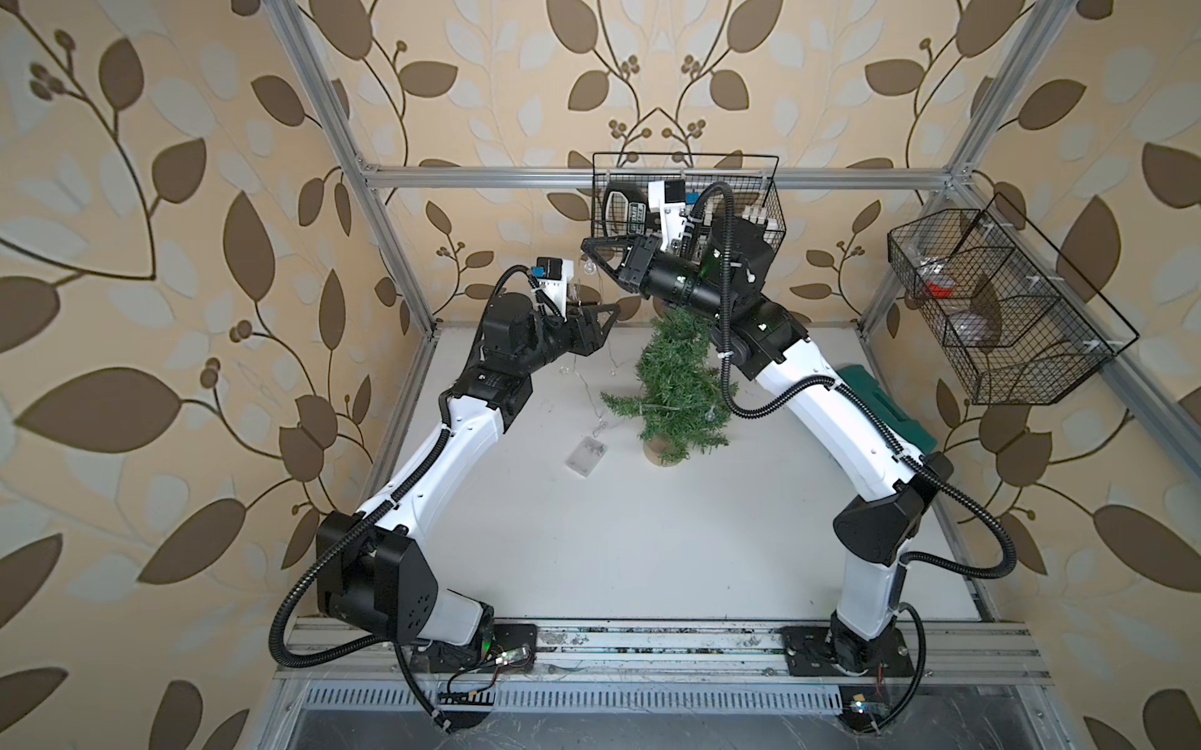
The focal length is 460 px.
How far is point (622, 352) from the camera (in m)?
0.873
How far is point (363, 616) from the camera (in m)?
0.434
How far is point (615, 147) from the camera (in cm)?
91.0
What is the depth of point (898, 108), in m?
0.845
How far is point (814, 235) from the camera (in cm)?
105.2
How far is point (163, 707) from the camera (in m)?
0.558
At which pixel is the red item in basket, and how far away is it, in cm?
(940, 292), 83.6 cm
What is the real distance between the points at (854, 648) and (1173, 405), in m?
0.501
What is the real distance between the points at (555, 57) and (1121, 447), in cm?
105.4
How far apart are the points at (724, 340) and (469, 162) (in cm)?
70.5
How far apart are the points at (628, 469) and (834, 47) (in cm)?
85.2
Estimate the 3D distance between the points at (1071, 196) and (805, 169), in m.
0.411
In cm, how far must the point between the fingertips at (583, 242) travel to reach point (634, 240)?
7.4
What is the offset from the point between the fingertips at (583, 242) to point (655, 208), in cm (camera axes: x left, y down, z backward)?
-9.2, -3.2, 3.3
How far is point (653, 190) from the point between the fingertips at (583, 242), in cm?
11.0
